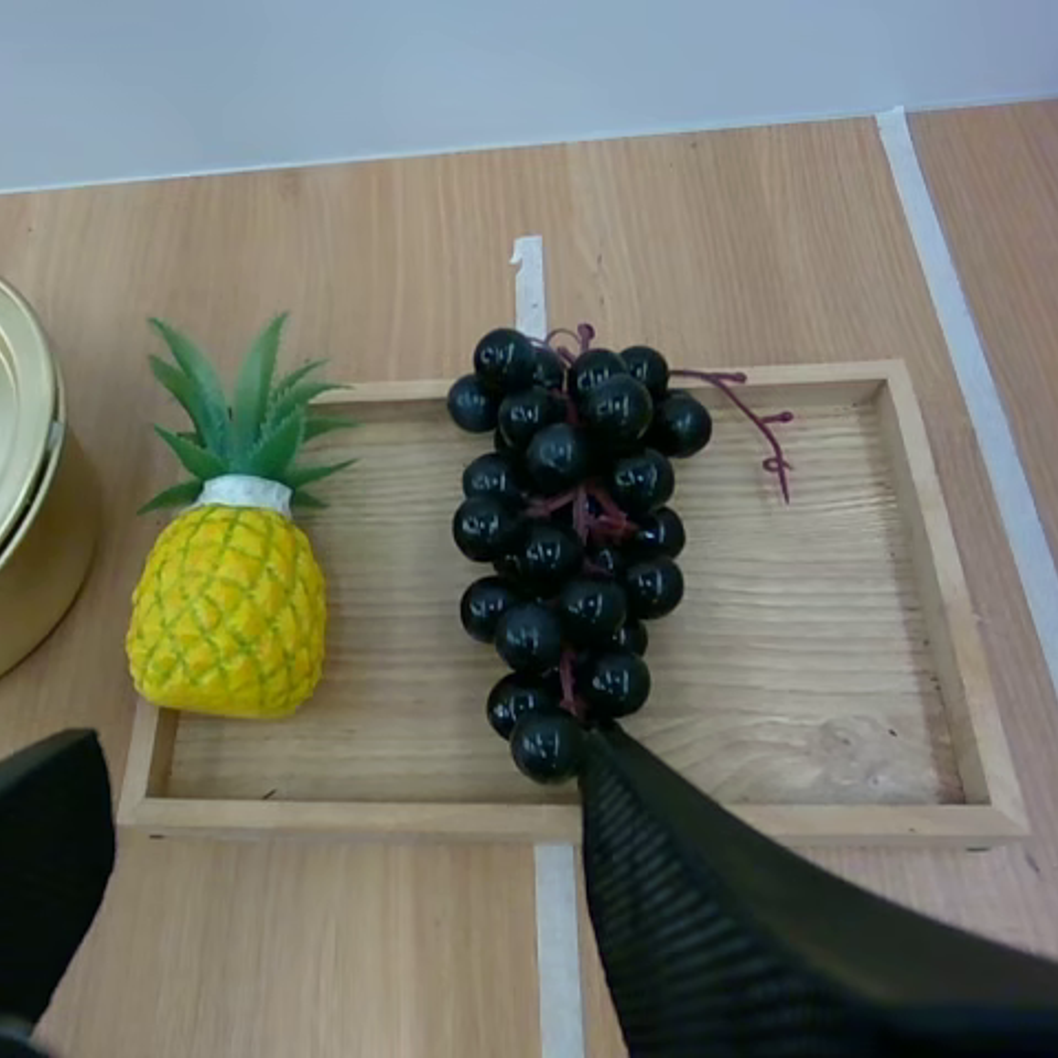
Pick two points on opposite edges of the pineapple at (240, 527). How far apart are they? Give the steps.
Real size: about 12.5 cm
Endpoints: (225, 715), (256, 337)
Apparent size = sqrt((256 - 225)^2 + (715 - 337)^2) = 379 px
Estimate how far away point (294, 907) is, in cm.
26.6
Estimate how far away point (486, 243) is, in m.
0.375
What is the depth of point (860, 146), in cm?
37.3
